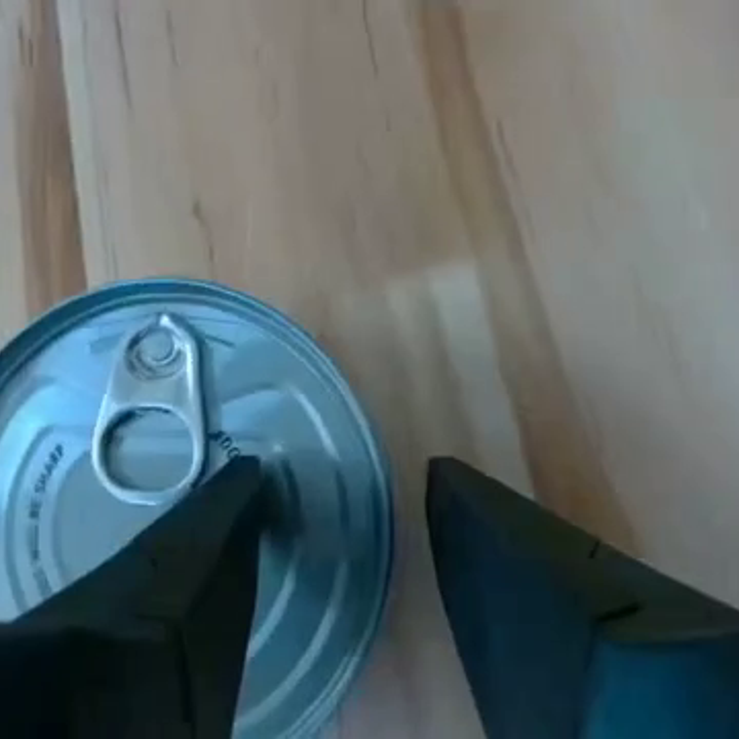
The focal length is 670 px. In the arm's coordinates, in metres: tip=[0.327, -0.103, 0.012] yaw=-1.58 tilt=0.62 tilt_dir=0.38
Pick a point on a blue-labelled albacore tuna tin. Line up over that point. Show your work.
Blue-labelled albacore tuna tin: pixel (66, 469)
Where the gripper would land: (353, 491)
Offset right in the picture ~ -0.046 m
Offset up in the picture ~ 0.004 m
Picture right, in the arm's axes = (cos(yaw), sin(yaw)) = (cos(-1.58), sin(-1.58)) = (-0.009, -1.000)
Picture up, in the arm's axes = (-sin(yaw), cos(yaw)) = (1.000, -0.009)
Move = offset right * picture right + offset up * picture up = -0.046 * (-0.009, -1.000) + 0.004 * (1.000, -0.009) = (0.004, 0.046) m
New position = tip + move = (0.327, -0.103) + (0.004, 0.046) = (0.331, -0.057) m
Distance to move = sqrt(0.004**2 + 0.046**2) = 0.046 m
Lined up to begin with (within 0.02 m)? 0.046 >= 0.02, so no
